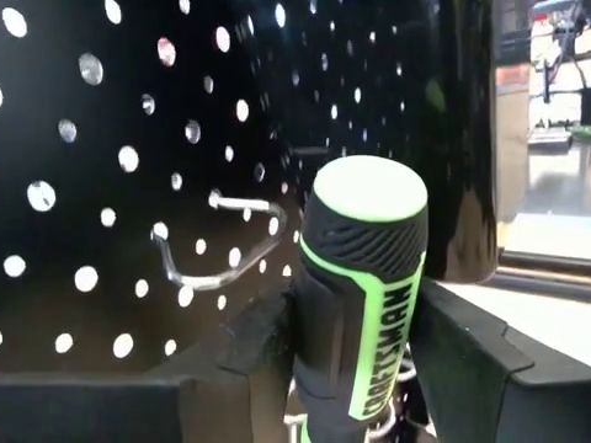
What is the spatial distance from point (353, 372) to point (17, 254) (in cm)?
9.0

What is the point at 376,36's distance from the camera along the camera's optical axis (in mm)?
117

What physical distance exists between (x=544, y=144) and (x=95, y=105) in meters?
2.713

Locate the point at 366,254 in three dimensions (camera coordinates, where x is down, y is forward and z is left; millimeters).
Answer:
(6, 76, -14)

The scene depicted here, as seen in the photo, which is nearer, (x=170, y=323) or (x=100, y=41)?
(x=100, y=41)

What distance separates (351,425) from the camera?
98 millimetres

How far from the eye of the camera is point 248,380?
0.188 feet

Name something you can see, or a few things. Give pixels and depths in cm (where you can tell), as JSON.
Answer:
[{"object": "wire hook", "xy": [211, 282]}, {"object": "green-and-black-handled driver", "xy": [362, 289], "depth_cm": 7.9}]

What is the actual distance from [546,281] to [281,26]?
49.4 cm

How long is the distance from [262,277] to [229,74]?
84 millimetres

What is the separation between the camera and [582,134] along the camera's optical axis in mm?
2229

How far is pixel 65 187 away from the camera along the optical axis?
0.377 feet

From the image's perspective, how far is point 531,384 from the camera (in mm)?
52

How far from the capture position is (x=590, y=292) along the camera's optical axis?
17.66 inches

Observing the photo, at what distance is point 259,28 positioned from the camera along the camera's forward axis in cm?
14.4

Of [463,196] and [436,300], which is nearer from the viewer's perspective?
[436,300]

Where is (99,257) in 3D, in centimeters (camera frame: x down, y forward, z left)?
(1.1, 12.3, 5.9)
